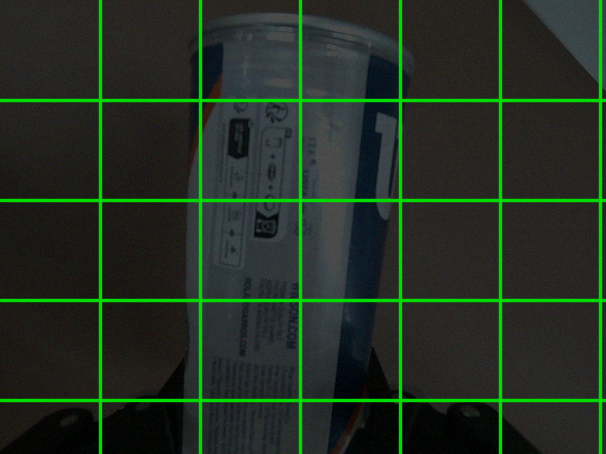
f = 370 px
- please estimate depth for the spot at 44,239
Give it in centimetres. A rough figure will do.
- Approx. 28 cm
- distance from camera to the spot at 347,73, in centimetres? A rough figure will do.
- Approx. 10 cm
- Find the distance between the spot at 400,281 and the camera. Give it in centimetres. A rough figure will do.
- Approx. 35 cm
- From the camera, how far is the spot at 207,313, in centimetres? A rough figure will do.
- Approx. 11 cm
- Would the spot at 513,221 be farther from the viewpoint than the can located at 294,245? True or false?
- True
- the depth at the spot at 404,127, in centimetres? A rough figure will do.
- Approx. 34 cm
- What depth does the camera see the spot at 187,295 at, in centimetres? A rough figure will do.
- Approx. 12 cm
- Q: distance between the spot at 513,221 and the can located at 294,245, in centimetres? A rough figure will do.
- Approx. 35 cm
